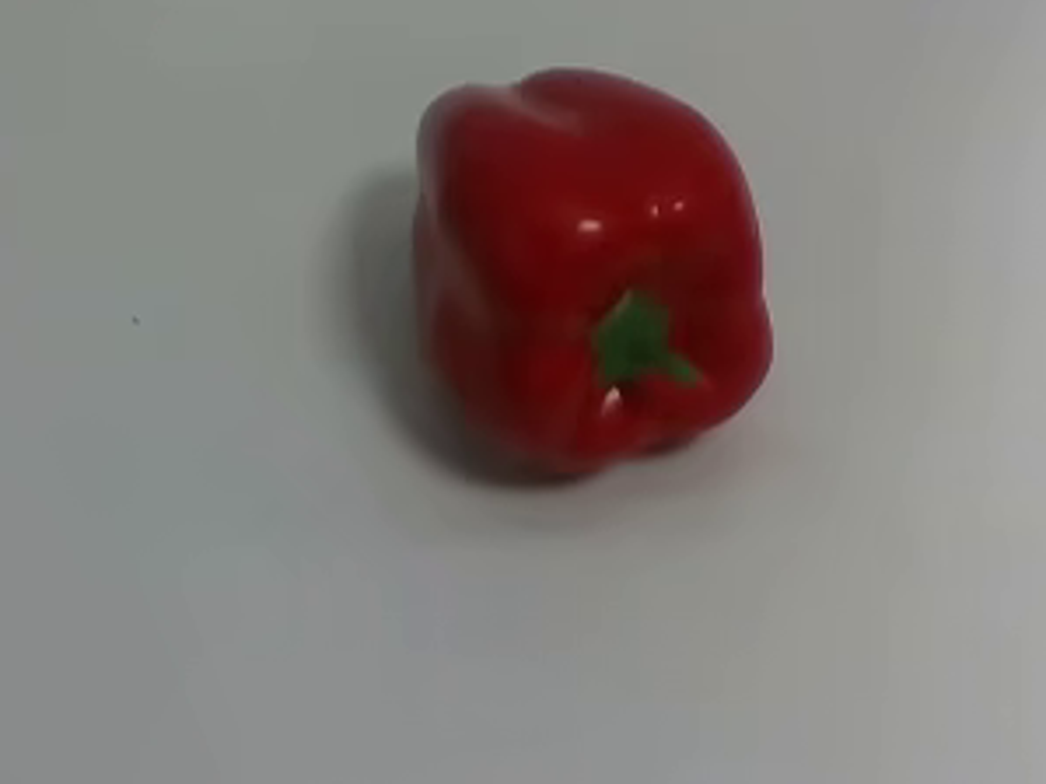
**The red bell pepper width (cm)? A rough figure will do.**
Approximately 7 cm.

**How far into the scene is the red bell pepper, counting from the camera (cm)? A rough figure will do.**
43 cm or so.

